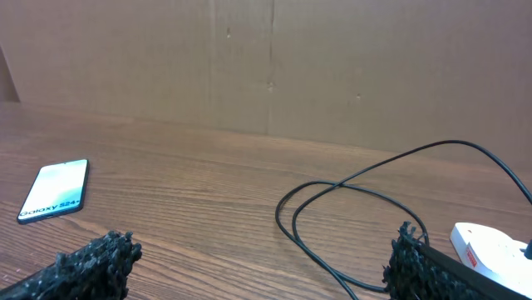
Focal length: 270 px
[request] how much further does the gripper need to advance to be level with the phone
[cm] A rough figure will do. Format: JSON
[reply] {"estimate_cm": 26}
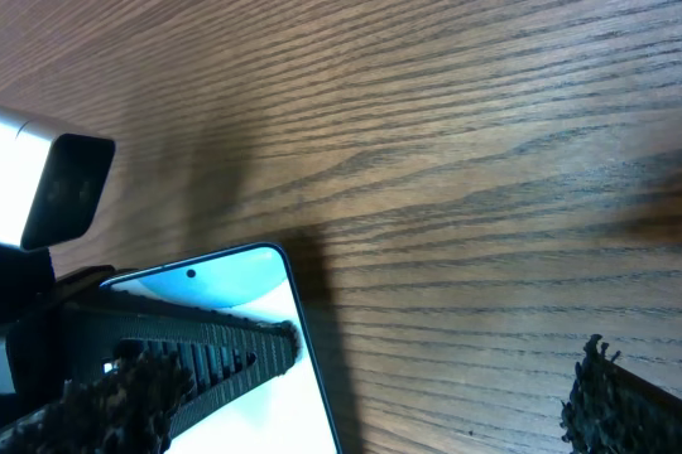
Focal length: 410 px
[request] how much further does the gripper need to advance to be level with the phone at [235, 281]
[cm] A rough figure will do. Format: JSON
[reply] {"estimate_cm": 7}
